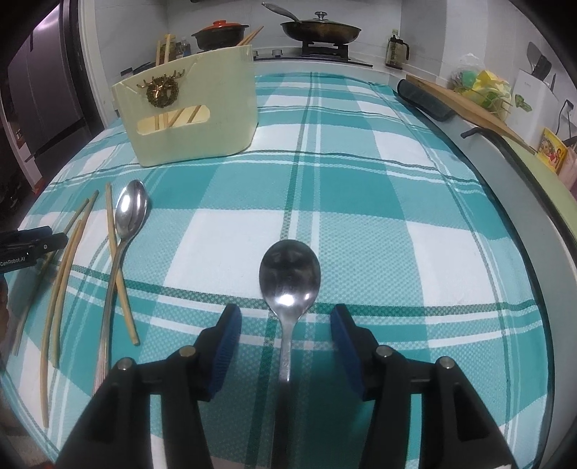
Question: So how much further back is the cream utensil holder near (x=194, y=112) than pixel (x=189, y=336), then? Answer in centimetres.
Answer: 7.2 cm.

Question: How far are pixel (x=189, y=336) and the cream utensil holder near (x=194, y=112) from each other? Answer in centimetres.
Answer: About 21.1 cm.

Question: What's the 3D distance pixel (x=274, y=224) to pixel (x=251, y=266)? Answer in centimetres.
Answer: Estimated: 3.9 cm.

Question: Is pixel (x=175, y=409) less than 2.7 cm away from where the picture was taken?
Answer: nope

